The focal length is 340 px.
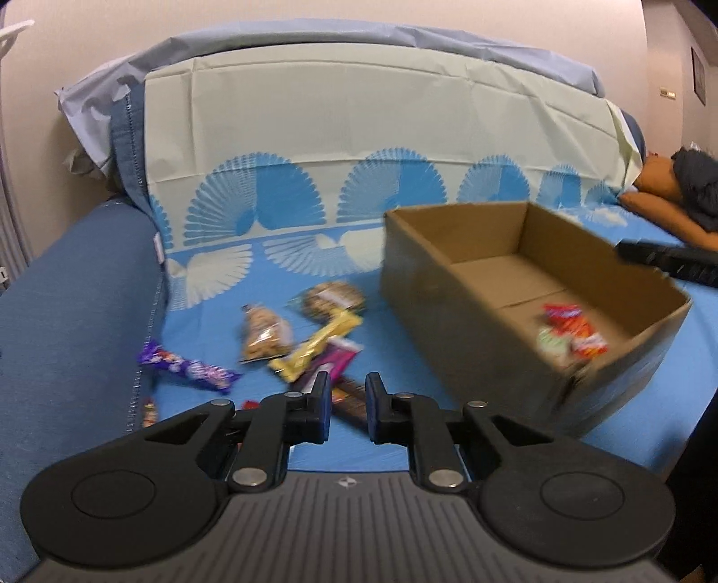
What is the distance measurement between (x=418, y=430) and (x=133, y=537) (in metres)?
0.070

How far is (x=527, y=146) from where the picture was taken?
29.90 inches

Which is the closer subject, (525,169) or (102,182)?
(102,182)

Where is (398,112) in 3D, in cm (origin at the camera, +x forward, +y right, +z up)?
(62.8, 10.2, 39.9)

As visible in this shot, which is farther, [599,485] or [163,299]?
[163,299]

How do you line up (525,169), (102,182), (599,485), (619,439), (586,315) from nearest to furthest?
(599,485) → (619,439) → (586,315) → (102,182) → (525,169)

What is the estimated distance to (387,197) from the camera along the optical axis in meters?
0.679

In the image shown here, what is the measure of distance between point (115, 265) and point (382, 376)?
0.346 metres

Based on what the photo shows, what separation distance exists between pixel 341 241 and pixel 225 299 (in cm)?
25.5

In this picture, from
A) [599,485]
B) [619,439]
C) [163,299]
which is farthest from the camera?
[163,299]

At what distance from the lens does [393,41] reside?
1.925 ft

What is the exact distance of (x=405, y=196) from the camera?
2.277 ft

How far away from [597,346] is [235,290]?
52.6 centimetres

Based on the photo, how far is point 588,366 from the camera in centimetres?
17.8

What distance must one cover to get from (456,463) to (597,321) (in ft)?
1.499

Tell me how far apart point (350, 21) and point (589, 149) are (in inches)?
34.73

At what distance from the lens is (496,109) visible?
2.287 ft

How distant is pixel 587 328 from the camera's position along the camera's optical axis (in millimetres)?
343

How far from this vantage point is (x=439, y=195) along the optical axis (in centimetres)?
72.2

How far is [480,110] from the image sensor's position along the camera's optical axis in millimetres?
685

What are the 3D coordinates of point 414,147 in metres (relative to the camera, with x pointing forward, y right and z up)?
(0.665, 0.139, 0.330)

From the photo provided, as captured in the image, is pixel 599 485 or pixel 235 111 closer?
pixel 599 485

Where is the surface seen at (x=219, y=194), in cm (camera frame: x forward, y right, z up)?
(55.9, -24.0, 19.2)
